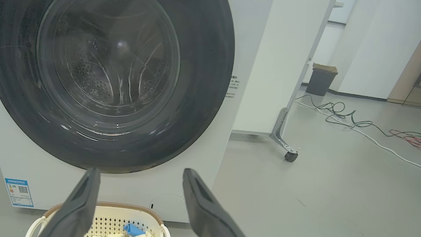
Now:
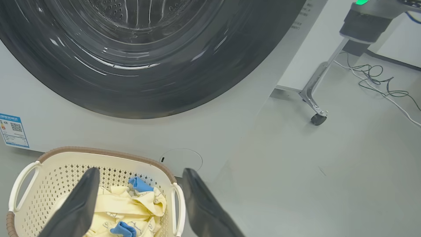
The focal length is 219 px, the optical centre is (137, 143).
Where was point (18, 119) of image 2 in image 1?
[25, 182]
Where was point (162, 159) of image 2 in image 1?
[152, 205]
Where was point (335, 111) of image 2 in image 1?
[307, 148]
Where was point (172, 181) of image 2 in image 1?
[160, 223]
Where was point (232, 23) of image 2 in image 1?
[185, 98]
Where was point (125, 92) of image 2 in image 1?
[114, 153]
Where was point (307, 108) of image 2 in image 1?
[280, 148]
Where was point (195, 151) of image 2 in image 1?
[179, 196]
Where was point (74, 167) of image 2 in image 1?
hidden
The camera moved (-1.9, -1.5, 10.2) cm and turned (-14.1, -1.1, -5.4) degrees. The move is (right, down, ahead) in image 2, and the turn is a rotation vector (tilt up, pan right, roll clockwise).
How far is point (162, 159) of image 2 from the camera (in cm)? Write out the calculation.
Same point in image 1: (152, 205)
Lens distortion: small
With the camera's turn undone = (152, 205) rotated by (14.1, 1.1, 5.4) degrees = (152, 151)
Shift in x = 152 - 162 = -10 px
Pixels from centre = 152 - 137 = 15 px
Depth = (focal length * move right - pixels from centre * move ahead) / shift = (219 * (-1.9) - 15 * 10.2) / (-10) = (-416.1 - 153) / (-10) = -569.1 / (-10) = 56.9 cm
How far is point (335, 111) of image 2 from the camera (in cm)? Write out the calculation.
Same point in image 1: (307, 148)
Lens distortion: too large to triangulate
Depth ≈ 114.2 cm
